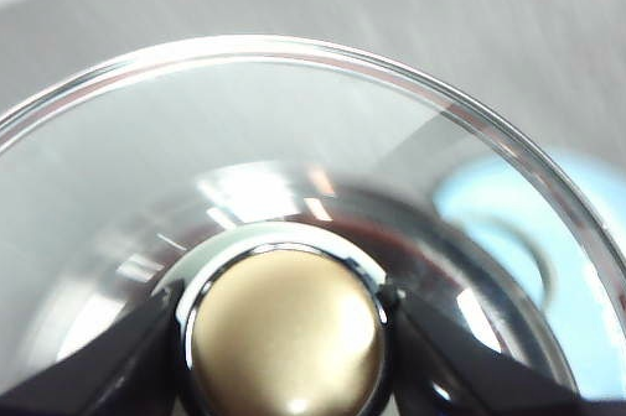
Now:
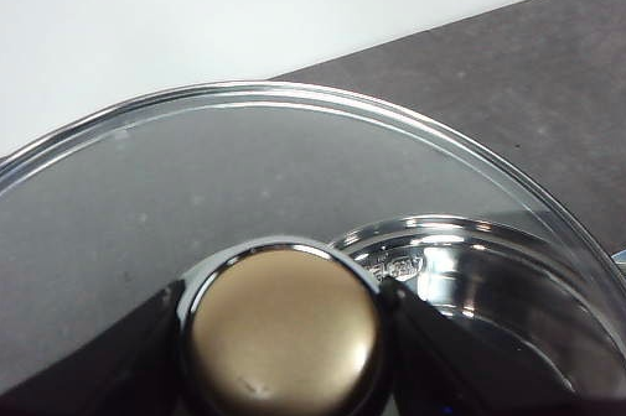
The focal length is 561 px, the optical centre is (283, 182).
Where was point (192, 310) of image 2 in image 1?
moved
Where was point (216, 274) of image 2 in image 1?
moved
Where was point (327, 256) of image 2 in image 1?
moved
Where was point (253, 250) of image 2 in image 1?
moved
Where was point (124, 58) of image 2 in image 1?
out of view
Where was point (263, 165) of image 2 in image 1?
out of view
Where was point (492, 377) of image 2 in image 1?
on the gripper
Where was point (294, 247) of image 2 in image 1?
moved
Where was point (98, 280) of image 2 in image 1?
out of view
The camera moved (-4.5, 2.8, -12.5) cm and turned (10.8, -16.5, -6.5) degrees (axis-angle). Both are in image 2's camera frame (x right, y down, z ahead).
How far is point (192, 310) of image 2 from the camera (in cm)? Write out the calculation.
In image 1: it moved, so can't triangulate
Depth by eye ≈ 11.1 cm
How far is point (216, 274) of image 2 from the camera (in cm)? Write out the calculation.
In image 1: it moved, so can't triangulate
Depth by eye ≈ 11.3 cm
